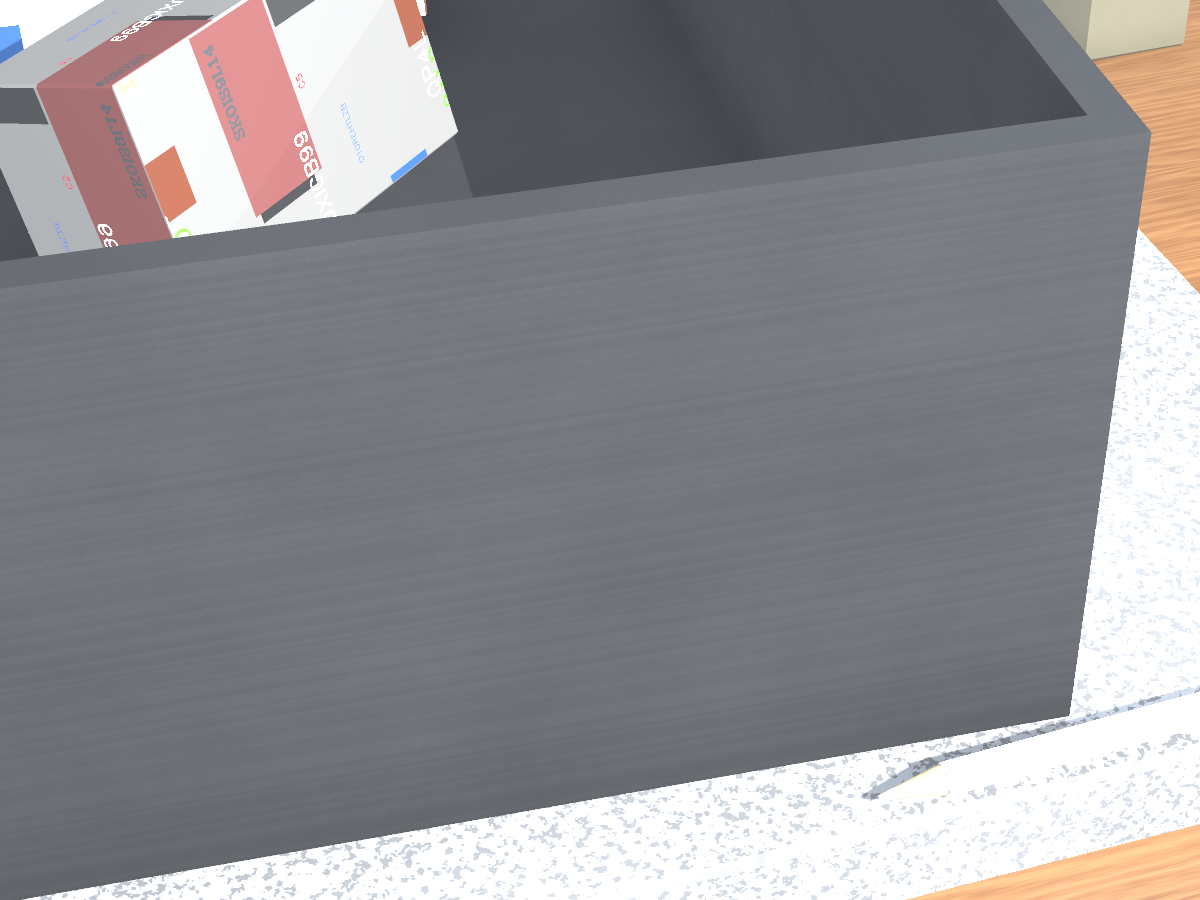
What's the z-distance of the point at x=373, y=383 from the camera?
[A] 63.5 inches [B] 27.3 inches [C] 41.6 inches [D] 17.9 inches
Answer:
D
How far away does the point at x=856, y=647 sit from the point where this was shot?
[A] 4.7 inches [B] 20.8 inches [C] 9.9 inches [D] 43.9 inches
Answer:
B
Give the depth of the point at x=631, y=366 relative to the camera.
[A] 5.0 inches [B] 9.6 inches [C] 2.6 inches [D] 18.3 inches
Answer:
D
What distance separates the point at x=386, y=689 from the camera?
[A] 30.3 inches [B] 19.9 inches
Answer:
B
